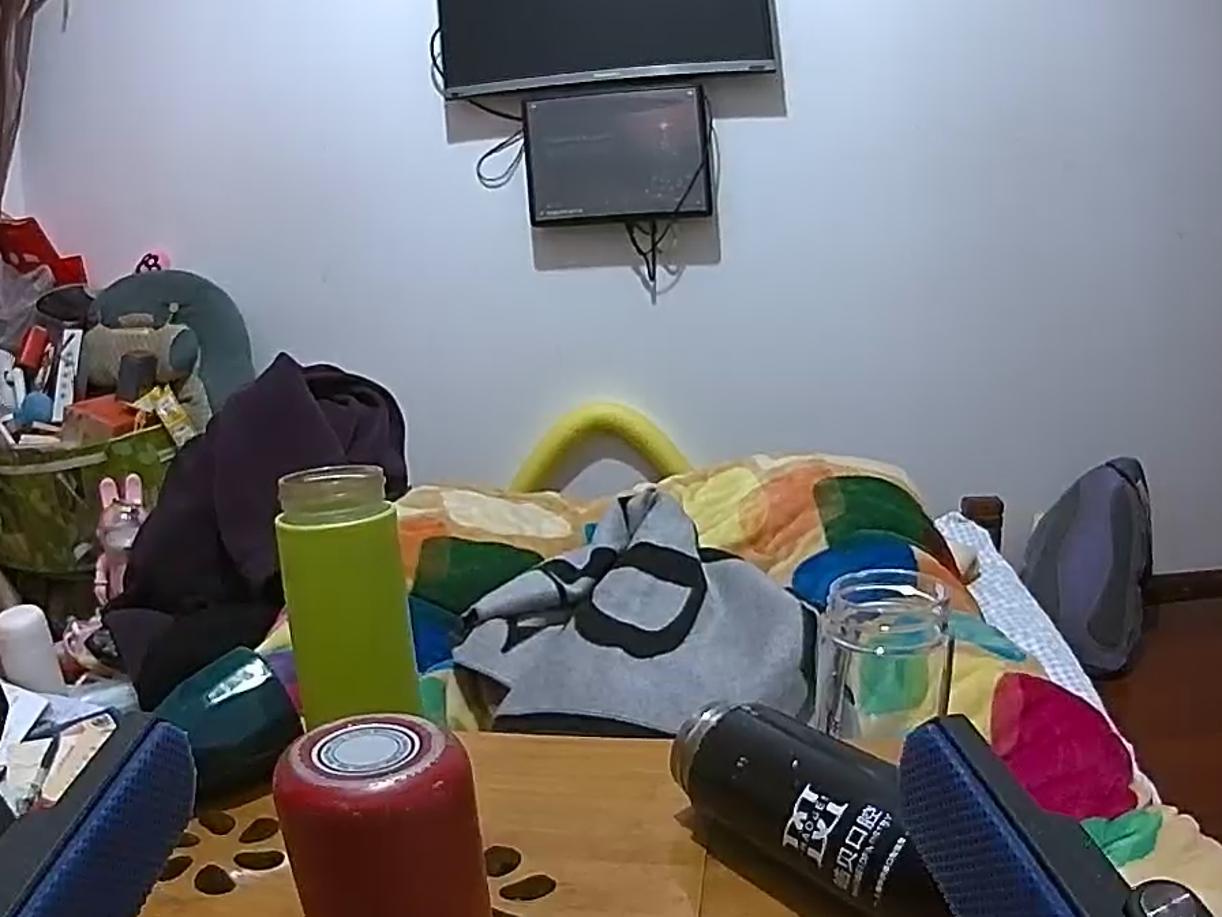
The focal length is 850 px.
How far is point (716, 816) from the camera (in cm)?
36.3
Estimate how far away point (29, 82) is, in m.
1.979
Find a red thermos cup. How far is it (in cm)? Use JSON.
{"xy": [379, 823], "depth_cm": 21.2}
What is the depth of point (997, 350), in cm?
169.5
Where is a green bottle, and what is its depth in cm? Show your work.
Pixel: (334, 515)
Edge pixels: (287, 603), (404, 586)
Span in the image = √((404 - 287)² + (603 - 586)²) = 118 px
Real span ≈ 5.8 cm
Depth = focal length · real span / span in the image = 850 · 5.8 / 118 = 41.8 cm
